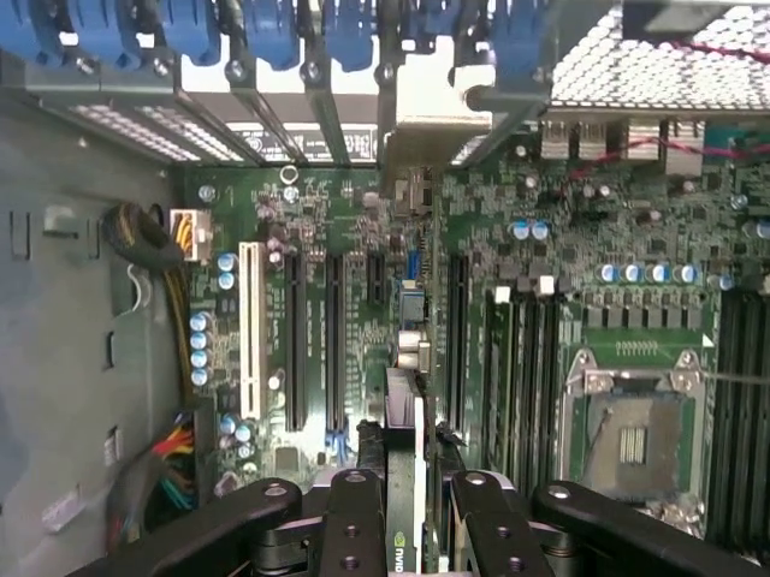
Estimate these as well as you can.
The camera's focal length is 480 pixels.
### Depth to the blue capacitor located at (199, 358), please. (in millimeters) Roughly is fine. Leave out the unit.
232

